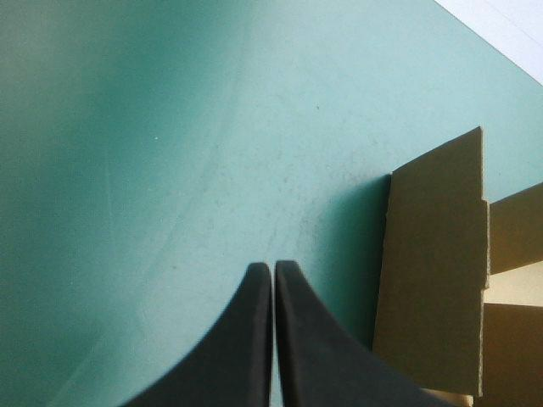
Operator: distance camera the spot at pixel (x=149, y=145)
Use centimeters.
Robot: 30.0 cm
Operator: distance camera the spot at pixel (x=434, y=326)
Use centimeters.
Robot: 26.2 cm
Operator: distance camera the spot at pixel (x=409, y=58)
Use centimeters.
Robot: 45.8 cm
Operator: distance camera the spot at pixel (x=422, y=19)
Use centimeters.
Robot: 49.1 cm
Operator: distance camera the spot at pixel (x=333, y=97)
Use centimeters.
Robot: 39.2 cm
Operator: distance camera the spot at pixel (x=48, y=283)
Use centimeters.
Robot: 24.7 cm
